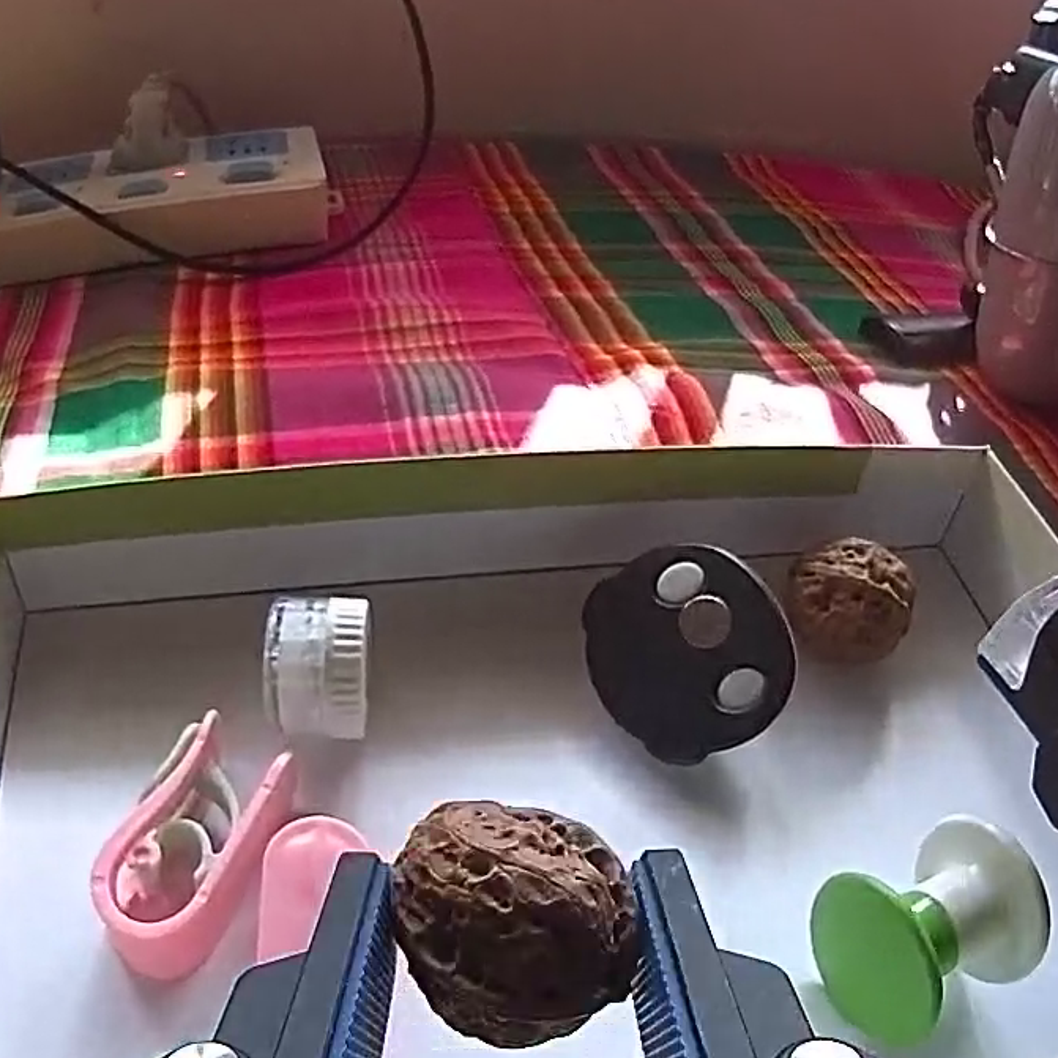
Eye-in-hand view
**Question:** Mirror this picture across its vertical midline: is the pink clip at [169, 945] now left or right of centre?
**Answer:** right

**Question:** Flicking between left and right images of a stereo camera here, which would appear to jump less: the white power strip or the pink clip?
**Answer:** the white power strip

